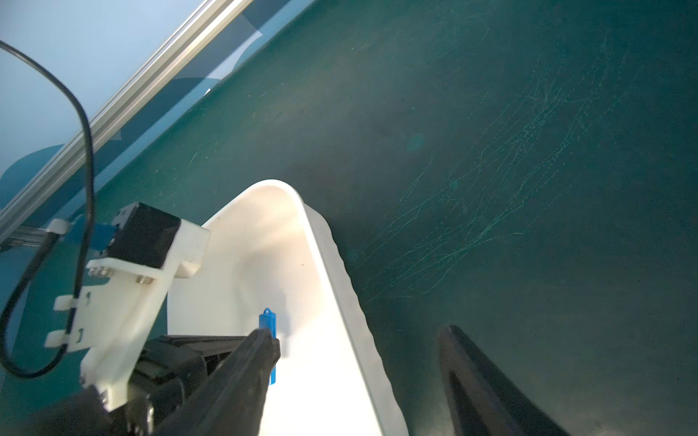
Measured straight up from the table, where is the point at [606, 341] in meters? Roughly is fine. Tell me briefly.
Its height is 0.00 m.
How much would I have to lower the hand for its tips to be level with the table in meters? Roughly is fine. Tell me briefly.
The drop is 0.12 m.
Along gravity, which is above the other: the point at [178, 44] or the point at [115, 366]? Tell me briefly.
The point at [115, 366] is higher.
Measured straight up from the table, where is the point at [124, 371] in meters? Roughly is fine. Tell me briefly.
It's 0.13 m up.
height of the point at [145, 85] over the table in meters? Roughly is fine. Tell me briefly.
It's 0.07 m up.
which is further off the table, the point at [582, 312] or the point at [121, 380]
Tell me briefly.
The point at [121, 380] is higher.
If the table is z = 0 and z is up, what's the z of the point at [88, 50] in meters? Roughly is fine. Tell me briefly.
Its height is 0.14 m.
